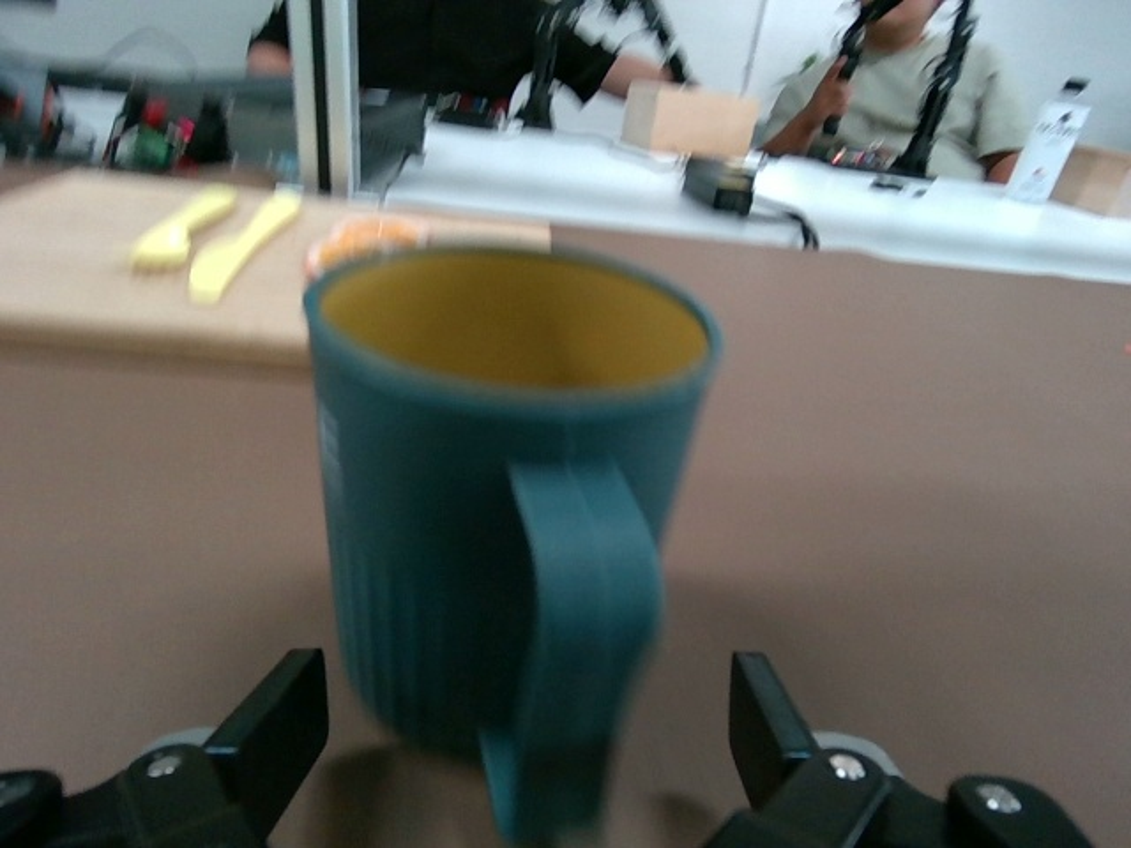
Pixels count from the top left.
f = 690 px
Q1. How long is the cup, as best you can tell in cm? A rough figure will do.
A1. 11 cm.

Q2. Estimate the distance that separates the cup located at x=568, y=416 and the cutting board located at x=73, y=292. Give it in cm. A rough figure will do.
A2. 31 cm.

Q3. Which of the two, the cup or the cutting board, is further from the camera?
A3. The cutting board.

